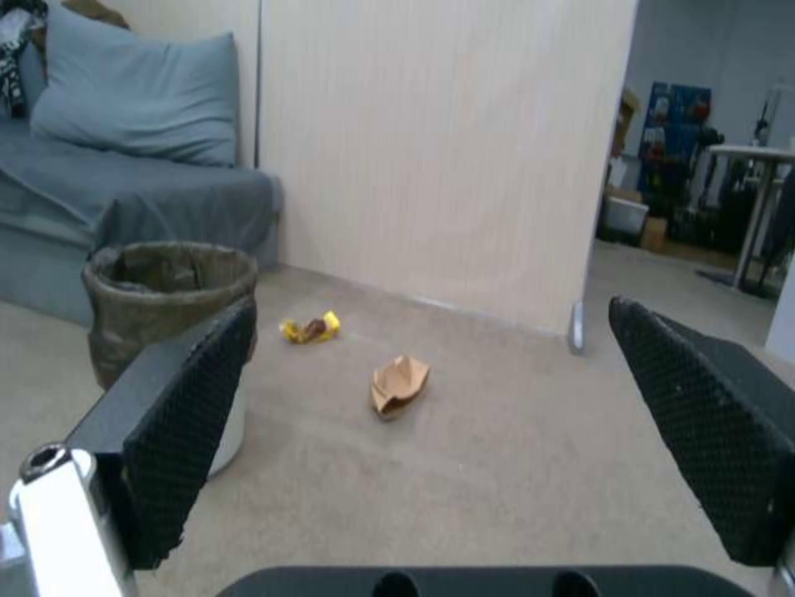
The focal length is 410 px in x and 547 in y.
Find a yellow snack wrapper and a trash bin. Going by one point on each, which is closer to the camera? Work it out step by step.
Yellow snack wrapper: pixel (319, 330), depth ≈ 120.6 cm
Trash bin: pixel (161, 303), depth ≈ 54.9 cm
Comparison: 54.9 < 120.6
Answer: trash bin
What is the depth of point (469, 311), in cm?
158.7
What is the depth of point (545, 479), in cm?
77.5
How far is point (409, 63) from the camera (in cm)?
146.3
